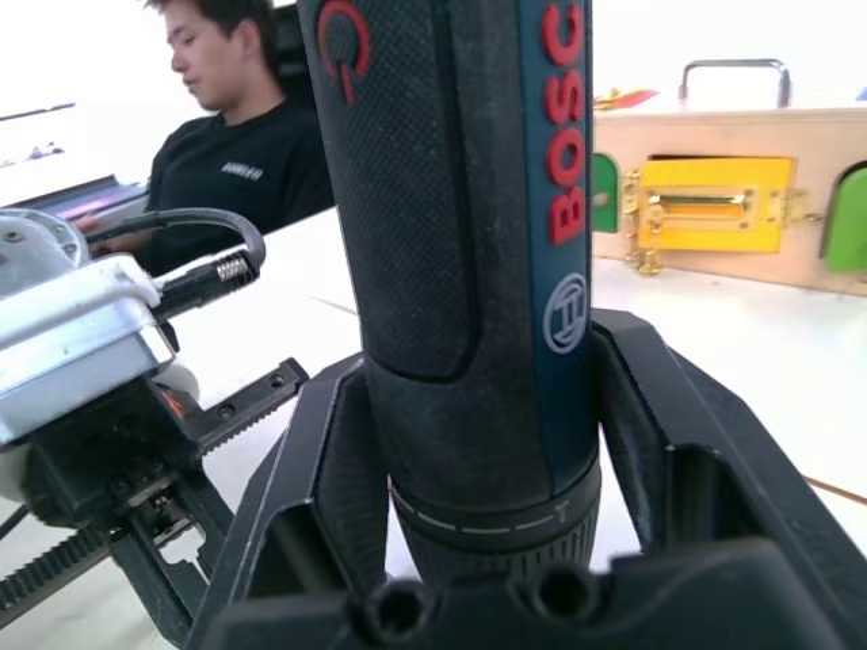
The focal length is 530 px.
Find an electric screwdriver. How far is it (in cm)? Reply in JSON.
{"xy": [453, 102], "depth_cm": 5.6}
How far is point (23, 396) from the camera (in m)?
0.11
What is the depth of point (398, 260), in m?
0.06
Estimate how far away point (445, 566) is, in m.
0.09
